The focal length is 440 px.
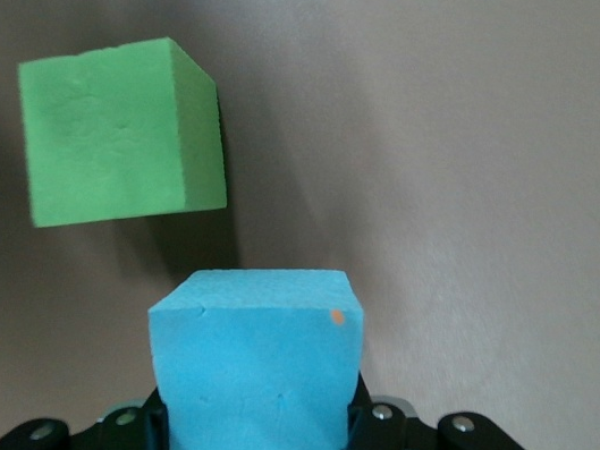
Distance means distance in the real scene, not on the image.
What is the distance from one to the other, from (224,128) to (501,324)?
6.13 inches

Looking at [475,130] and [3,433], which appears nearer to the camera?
[475,130]

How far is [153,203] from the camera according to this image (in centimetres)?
15.3

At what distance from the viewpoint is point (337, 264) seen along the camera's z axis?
20.4cm

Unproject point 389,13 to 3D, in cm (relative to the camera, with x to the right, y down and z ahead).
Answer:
(4.1, -9.6, 19.6)

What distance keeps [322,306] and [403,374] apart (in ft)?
0.361

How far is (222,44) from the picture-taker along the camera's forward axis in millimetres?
204

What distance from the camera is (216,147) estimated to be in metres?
0.195

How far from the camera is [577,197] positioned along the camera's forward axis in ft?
0.631

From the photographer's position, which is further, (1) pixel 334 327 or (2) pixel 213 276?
(2) pixel 213 276

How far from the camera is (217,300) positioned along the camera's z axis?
12.3 cm

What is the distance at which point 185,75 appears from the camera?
0.534ft

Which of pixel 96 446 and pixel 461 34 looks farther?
pixel 461 34

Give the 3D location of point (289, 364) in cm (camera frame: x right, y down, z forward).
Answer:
(-0.3, 3.6, 11.6)

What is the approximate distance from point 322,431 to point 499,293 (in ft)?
0.387

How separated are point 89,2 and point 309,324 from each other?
0.193 m

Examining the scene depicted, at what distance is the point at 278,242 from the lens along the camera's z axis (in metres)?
0.206

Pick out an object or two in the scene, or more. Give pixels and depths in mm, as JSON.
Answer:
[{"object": "green block", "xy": [123, 129], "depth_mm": 152}, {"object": "light blue block", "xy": [255, 354], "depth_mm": 116}]
